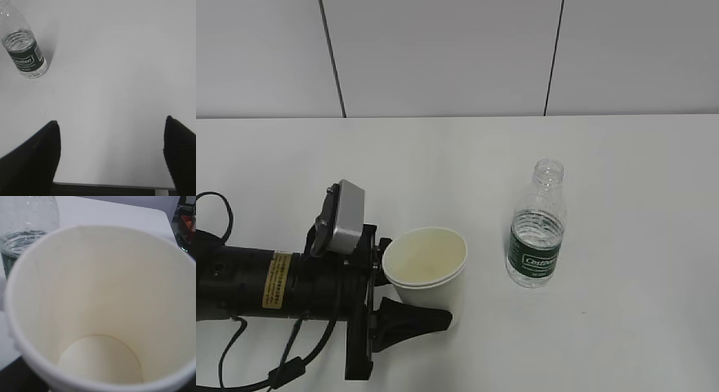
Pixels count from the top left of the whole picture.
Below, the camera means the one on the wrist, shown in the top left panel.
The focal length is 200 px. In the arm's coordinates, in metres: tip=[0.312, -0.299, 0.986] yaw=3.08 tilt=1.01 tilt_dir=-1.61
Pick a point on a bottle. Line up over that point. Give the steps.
Bottle: at (23, 50)
Spot straight below the gripper: (114, 186)
Error right in the image ~ -0.158 m
Error up in the image ~ 0.215 m
Image right, in the arm's axes = (cos(yaw), sin(yaw)) = (cos(3.08), sin(3.08)) = (-0.998, 0.062)
Image up, in the arm's axes = (-sin(yaw), cos(yaw)) = (-0.062, -0.998)
Move = error right * image right + error up * image up = -0.158 * (-0.998, 0.062) + 0.215 * (-0.062, -0.998) = (0.144, -0.224) m
Goal = tip + move = (0.312, -0.299) + (0.144, -0.224) = (0.456, -0.523) m
Distance to move = sqrt(0.144**2 + (-0.224)**2) = 0.266 m
Lined up before moving (within 0.02 m)? 0.266 >= 0.02, so no
